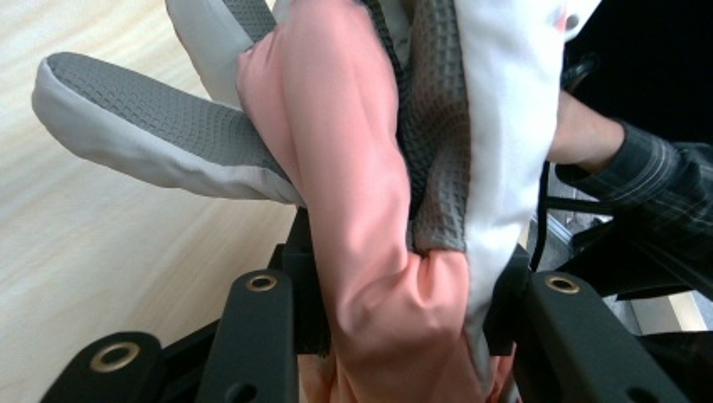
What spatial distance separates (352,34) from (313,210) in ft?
0.110

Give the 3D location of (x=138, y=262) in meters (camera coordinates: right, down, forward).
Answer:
(-0.106, 0.030, 0.177)

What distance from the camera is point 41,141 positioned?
0.179 meters

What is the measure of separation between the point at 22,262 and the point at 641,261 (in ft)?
1.864

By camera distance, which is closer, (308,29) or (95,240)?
(308,29)

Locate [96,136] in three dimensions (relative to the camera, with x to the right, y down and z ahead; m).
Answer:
(-0.056, -0.014, 0.079)

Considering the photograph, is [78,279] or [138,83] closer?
[138,83]

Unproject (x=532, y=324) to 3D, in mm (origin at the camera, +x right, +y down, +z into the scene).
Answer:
(34, 24, 69)

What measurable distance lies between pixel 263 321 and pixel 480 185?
1.77 inches

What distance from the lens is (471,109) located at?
63mm

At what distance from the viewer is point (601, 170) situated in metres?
0.314

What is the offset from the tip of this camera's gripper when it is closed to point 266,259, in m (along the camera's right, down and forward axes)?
(-0.061, 0.027, 0.097)

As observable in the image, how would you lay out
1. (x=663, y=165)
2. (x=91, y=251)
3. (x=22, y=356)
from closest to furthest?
(x=22, y=356) < (x=91, y=251) < (x=663, y=165)

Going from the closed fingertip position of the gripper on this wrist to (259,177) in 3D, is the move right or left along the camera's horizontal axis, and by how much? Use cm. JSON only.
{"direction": "left", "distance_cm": 3.3}

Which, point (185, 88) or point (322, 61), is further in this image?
point (185, 88)

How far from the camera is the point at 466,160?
2.66 inches

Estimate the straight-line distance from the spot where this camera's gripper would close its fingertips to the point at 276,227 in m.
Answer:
0.124

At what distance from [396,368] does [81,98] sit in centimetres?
8.7

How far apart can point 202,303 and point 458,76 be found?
17.0cm

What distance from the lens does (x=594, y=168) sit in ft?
1.037

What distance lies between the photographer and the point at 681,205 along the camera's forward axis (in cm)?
32.2

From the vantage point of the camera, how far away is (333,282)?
7.1 cm

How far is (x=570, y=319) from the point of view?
6.1cm

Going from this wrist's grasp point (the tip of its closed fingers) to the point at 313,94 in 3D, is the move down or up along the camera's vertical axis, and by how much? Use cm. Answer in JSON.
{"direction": "up", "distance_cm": 2.6}

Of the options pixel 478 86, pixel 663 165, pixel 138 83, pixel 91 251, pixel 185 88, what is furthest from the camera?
pixel 663 165

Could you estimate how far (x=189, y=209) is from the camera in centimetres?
20.0

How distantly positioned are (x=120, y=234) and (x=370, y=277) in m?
0.162
